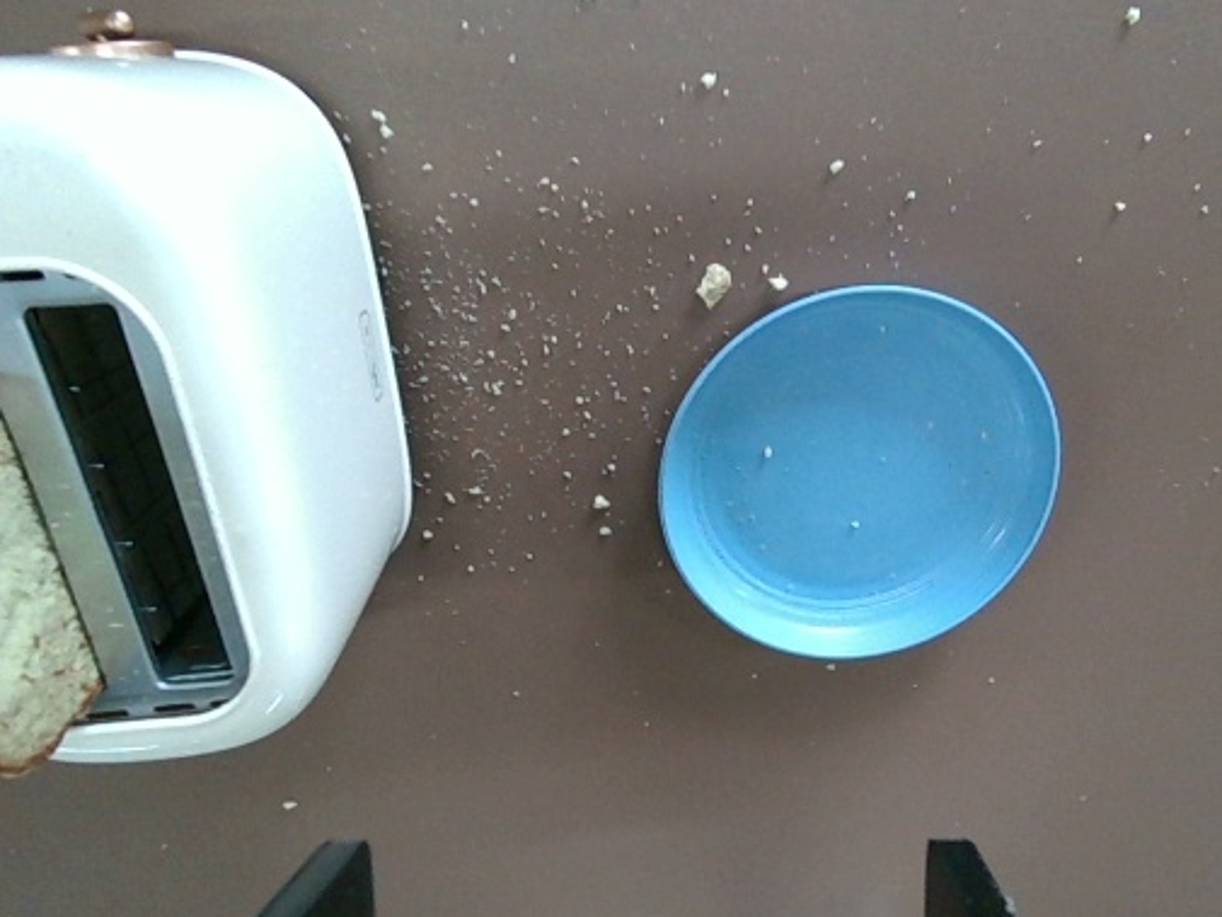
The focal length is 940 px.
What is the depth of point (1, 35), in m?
0.360
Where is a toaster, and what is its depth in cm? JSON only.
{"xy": [153, 267], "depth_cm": 25.3}
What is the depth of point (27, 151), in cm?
23.7
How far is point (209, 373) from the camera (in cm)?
26.8
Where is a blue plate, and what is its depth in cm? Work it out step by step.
Pixel: (862, 453)
Opposite edges: (661, 471), (1058, 471)
Span in the image = 1058 − 661 = 397 px
Real span ≈ 19.5 cm
Depth = focal length × real span ÷ span in the image = 940 × 19.5 ÷ 397 = 46.2 cm
